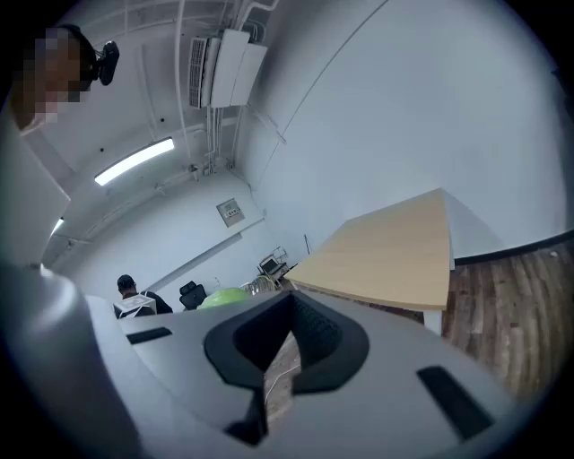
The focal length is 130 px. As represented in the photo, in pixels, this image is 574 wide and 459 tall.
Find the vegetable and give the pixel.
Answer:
(221, 297)

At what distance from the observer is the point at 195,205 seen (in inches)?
95.23

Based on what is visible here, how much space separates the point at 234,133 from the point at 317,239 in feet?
7.961

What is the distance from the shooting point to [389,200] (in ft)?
3.290

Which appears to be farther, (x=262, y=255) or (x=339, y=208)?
(x=262, y=255)

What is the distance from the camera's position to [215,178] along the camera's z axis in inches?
105.11

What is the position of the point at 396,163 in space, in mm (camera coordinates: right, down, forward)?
(815, -487, 817)

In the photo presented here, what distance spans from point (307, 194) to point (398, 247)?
1367 millimetres

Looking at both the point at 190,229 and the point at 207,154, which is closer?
the point at 207,154

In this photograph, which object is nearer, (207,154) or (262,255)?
(207,154)

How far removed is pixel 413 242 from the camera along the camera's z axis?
0.452 metres

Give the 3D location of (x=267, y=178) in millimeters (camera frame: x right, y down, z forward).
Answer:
(-371, -830, 2218)

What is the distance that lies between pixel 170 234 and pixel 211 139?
6.299ft

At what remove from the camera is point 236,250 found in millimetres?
2656

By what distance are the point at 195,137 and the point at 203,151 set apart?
38.2cm

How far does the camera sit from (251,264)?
2.736 m

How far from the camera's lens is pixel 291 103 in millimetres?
1154

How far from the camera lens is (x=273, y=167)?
1940 millimetres
